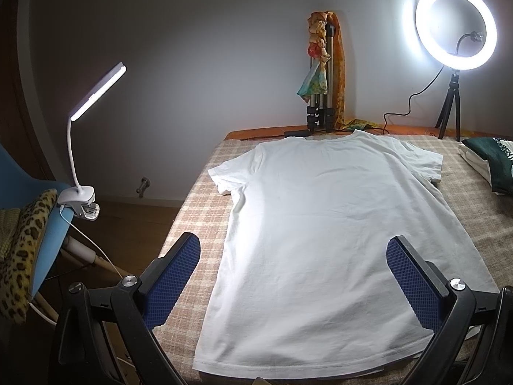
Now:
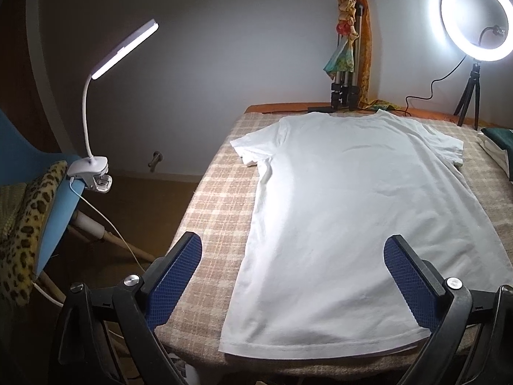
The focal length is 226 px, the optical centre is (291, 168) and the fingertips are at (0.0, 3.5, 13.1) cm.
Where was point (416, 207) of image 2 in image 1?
[388, 229]
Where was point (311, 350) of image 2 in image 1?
[275, 371]
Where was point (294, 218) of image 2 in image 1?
[263, 245]
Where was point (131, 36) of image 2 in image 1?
[102, 80]
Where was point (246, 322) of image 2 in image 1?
[215, 344]
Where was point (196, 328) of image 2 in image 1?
[174, 348]
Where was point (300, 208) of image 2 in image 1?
[269, 236]
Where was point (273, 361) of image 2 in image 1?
[241, 379]
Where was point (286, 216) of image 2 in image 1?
[255, 244]
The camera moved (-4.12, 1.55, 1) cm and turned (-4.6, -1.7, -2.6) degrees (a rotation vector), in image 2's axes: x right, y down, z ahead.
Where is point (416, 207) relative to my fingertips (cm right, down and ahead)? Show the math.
Match in image 1: (388, 229)
Lens distortion: too large to triangulate
Depth ≈ 31.2 cm
Right of the camera ≈ 19.6 cm
Down from the camera ≈ 6.1 cm
From the fingertips = (right, down, depth) - fingertips = (19.6, 6.1, 31.2) - (0.0, 3.5, 13.1) = (19.6, 2.6, 18.1) cm
Would closing now pinch that exact spot? no
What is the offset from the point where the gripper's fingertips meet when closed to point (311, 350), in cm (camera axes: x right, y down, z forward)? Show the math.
Match in image 1: (275, 371)
Lens distortion: too large to triangulate
Depth ≈ 17.2 cm
Right of the camera ≈ 2.0 cm
Down from the camera ≈ 18.3 cm
From the fingertips = (right, down, depth) - fingertips = (2.0, 18.3, 17.2) - (0.0, 3.5, 13.1) = (2.0, 14.8, 4.1) cm
Would closing now pinch that exact spot? no
